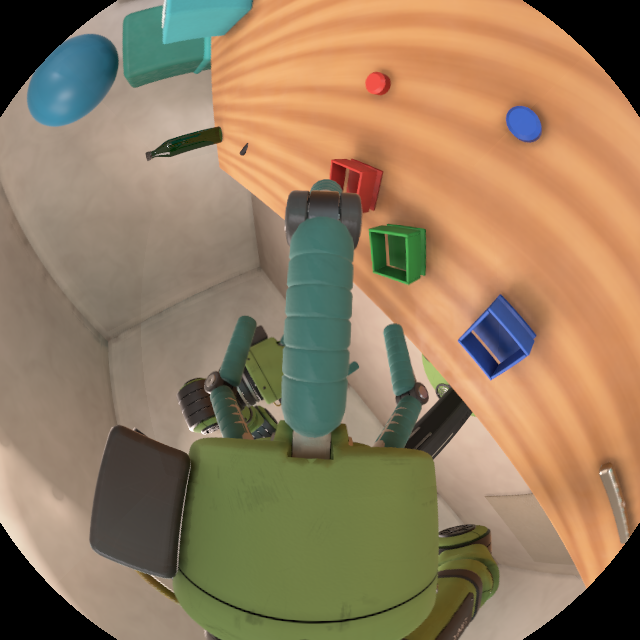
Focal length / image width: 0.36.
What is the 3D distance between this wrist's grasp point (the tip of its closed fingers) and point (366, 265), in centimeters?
18.2

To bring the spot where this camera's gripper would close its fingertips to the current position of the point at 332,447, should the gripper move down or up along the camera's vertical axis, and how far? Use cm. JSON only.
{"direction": "down", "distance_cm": 4.3}

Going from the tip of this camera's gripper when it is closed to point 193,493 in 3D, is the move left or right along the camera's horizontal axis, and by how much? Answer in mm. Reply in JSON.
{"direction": "left", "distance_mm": 30}

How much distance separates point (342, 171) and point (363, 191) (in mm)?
48

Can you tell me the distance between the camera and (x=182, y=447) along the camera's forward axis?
196.8cm

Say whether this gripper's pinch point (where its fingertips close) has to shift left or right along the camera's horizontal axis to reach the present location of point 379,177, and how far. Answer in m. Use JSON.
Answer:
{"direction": "right", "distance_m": 0.061}

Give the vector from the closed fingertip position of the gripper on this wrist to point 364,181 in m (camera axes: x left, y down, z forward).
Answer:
(-0.043, -0.119, 0.061)

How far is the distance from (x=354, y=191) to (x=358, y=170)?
5.6cm

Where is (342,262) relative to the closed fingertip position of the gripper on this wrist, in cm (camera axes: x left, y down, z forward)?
(-0.3, 0.6, -9.0)

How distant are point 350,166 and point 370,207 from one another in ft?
0.184

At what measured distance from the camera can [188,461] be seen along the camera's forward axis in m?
0.040

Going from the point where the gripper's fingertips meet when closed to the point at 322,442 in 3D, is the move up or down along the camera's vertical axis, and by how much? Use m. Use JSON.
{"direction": "down", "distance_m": 0.042}

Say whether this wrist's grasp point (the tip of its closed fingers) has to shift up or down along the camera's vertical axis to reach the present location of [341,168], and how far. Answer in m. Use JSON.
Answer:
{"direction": "up", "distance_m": 0.155}

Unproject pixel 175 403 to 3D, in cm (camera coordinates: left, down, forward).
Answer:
(175.6, 101.5, 226.0)

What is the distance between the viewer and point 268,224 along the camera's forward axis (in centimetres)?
260.5

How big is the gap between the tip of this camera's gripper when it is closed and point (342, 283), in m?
0.090

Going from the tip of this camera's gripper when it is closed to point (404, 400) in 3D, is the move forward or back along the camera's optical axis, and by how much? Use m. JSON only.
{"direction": "back", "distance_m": 0.019}

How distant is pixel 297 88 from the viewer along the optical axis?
0.206 m

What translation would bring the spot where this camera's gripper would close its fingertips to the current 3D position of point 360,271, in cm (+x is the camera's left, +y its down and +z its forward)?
(-5.6, -5.1, 17.9)

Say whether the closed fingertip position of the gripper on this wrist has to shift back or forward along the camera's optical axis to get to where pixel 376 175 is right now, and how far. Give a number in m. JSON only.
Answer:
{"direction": "forward", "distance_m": 0.063}
